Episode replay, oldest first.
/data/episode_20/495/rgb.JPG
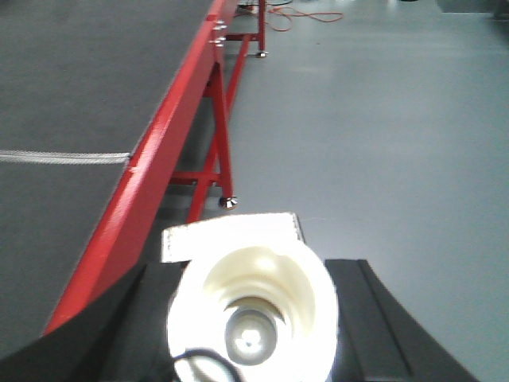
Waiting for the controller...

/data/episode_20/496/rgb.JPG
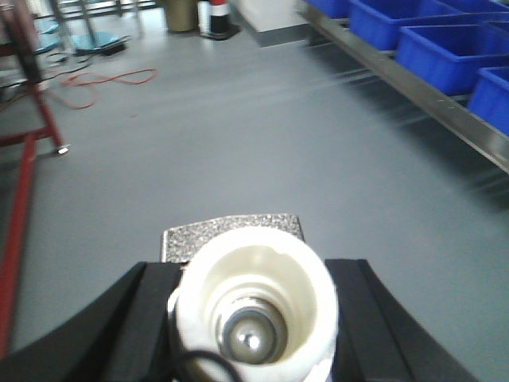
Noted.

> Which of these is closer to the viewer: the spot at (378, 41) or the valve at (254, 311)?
valve at (254, 311)
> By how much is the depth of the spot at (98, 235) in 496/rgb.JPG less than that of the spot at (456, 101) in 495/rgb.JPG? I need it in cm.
47
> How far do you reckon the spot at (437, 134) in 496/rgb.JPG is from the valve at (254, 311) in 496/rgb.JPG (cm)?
217
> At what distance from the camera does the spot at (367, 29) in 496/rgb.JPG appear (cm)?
228
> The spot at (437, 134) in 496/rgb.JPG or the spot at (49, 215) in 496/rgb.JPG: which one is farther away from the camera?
spot at (437, 134) in 496/rgb.JPG
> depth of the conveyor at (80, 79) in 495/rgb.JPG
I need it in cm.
86
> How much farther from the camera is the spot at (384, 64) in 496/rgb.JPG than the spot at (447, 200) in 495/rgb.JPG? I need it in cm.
55
